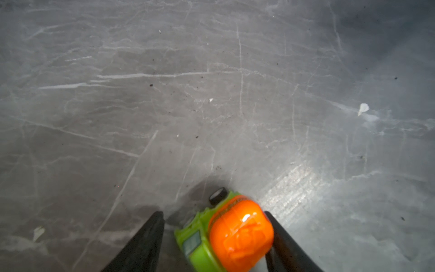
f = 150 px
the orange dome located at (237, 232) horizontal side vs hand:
Right.
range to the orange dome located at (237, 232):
68 millimetres.
